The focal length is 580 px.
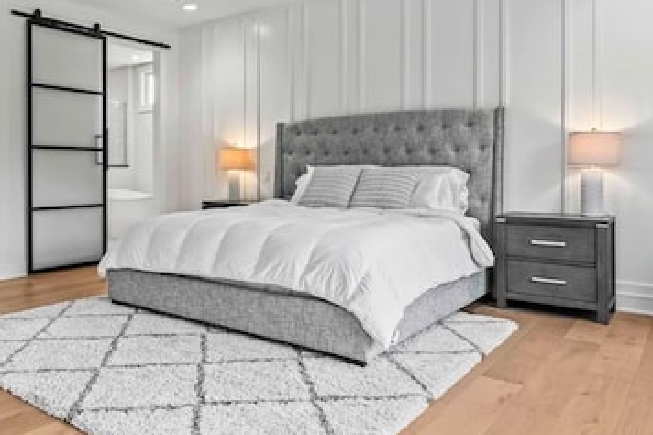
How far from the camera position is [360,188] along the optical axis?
4.45 m

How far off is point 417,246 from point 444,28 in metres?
2.18

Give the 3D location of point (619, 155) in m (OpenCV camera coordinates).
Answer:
(1.79, -0.41, 3.98)

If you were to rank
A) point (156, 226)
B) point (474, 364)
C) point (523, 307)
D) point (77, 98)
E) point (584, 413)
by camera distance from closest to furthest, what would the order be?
point (584, 413) < point (474, 364) < point (156, 226) < point (523, 307) < point (77, 98)

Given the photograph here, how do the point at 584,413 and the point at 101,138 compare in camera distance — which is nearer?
the point at 584,413

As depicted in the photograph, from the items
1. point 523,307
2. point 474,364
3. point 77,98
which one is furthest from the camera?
point 77,98

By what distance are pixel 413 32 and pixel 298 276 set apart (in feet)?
8.91

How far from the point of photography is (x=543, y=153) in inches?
170

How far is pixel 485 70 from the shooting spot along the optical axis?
4467 mm

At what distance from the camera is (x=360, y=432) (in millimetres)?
2065

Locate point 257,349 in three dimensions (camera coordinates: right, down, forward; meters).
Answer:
(-0.35, 0.64, 2.90)

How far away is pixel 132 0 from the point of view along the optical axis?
5105mm

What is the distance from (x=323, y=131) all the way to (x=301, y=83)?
56 cm

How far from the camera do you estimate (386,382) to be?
2.54 meters

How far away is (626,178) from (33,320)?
12.4 ft

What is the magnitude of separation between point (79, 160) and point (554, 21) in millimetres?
4111

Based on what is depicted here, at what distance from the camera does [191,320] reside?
10.9ft

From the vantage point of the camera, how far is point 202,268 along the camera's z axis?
3.14m

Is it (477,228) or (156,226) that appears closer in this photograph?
(156,226)

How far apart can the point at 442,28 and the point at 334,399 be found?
324 centimetres

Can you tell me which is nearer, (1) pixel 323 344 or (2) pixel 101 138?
(1) pixel 323 344

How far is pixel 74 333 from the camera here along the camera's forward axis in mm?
3013

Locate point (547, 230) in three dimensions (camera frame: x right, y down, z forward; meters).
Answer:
(1.34, 0.06, 3.92)
